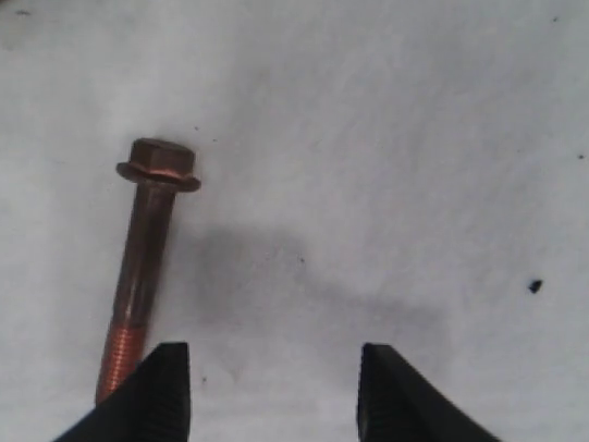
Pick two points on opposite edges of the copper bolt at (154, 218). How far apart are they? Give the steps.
Real size ≈ 5.7 cm
Opposite edges: (142, 355), (162, 141)
Size in pixels = √((162 − 142)² + (355 − 141)²) = 215 px
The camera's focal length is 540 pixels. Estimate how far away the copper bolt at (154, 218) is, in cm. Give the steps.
Depth = focal length × real size ÷ size in pixels = 540 × 5.7 ÷ 215 = 14.3 cm
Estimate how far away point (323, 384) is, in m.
0.150
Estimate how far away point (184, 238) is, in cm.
14.3
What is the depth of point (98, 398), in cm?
14.6
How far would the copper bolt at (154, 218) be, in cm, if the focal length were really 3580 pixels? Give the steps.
Depth = focal length × real size ÷ size in pixels = 3580 × 5.7 ÷ 215 = 94.9 cm
